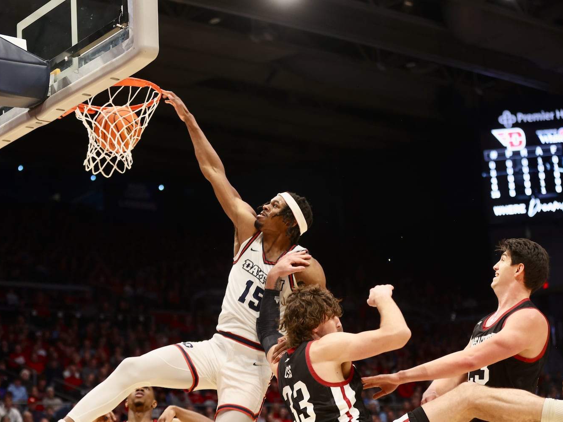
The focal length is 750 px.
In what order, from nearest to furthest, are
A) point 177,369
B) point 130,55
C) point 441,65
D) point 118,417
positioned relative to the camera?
1. point 130,55
2. point 177,369
3. point 118,417
4. point 441,65

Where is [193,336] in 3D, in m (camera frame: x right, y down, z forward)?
(-1.96, 2.80, 16.71)

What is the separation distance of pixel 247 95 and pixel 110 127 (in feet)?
38.1

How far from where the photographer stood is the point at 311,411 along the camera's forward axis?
3721 millimetres

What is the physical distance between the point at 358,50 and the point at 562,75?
14.9 feet

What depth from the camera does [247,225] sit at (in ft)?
16.9

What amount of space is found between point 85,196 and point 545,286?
13.3 meters

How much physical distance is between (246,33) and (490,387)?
11095 millimetres

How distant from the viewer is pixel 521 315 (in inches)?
156

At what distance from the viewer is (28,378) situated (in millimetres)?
12479

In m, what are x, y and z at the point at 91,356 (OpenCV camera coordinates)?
(-3.60, 2.76, 14.22)

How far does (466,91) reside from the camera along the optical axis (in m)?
17.4

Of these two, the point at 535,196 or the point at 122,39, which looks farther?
the point at 535,196

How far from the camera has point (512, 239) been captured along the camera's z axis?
13.8 feet

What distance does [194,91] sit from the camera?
1639cm

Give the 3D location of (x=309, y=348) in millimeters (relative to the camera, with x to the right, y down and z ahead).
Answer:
(140, 692, 3750)

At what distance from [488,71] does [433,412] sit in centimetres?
1292

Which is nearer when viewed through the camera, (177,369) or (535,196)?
(177,369)

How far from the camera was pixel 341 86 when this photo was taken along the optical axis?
16293 millimetres

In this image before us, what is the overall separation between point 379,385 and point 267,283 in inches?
39.4

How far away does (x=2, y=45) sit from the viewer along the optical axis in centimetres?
426

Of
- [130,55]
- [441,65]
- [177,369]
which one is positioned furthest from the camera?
[441,65]

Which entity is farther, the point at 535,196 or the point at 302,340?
the point at 535,196
